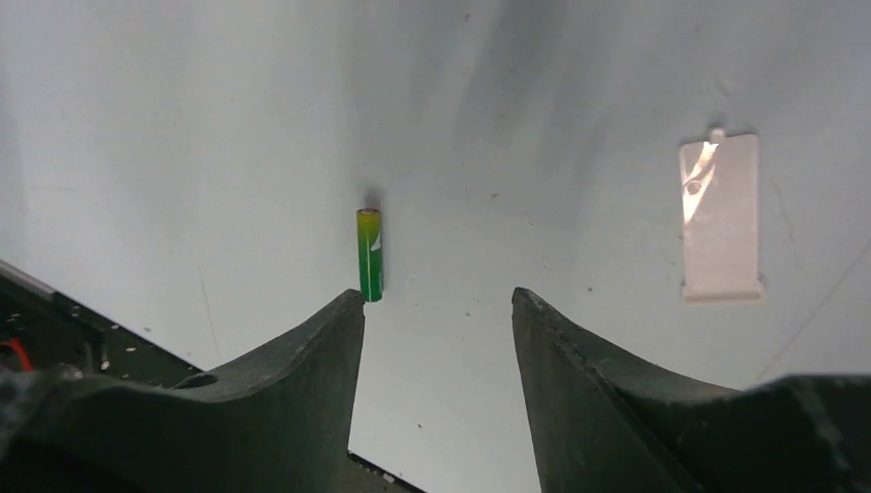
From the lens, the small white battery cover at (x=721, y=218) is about 16 cm away.
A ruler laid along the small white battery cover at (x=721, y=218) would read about 6 cm.
